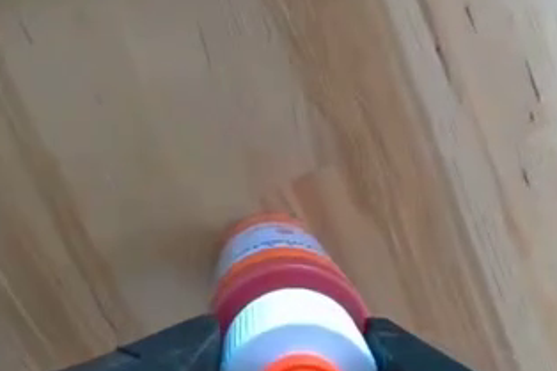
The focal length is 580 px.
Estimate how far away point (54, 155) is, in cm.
17.6
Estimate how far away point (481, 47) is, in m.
0.182
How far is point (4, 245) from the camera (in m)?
0.179
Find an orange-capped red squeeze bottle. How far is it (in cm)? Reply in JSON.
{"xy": [297, 366], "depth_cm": 8.8}
